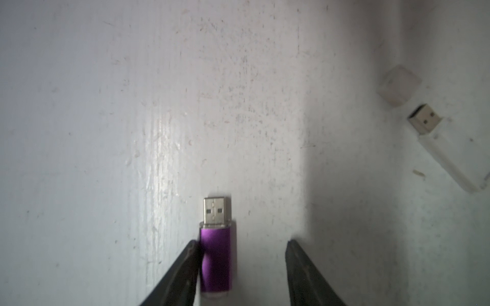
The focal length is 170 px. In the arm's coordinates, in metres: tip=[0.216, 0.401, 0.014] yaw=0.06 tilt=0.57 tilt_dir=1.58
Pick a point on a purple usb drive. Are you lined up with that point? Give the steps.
Purple usb drive: at (215, 259)
Spot straight below the gripper: (244, 246)
Gap right in the picture ~ -0.016 m
Gap up in the picture ~ -0.003 m
Picture right, in the arm's axes = (cos(yaw), sin(yaw)) = (cos(0.06), sin(0.06)) = (0.998, 0.060)
Picture up, in the arm's axes = (-sin(yaw), cos(yaw)) = (-0.060, 0.998)
Move = gap right * picture right + gap up * picture up = -0.016 * (0.998, 0.060) + (-0.003) * (-0.060, 0.998) = (-0.016, -0.004) m
Target = tip + move = (0.216, 0.401) + (-0.016, -0.004) = (0.200, 0.397) m
Distance to move = sqrt((-0.016)**2 + (-0.004)**2) = 0.016 m
Lined up (within 0.02 m)? 0.016 < 0.02, so yes
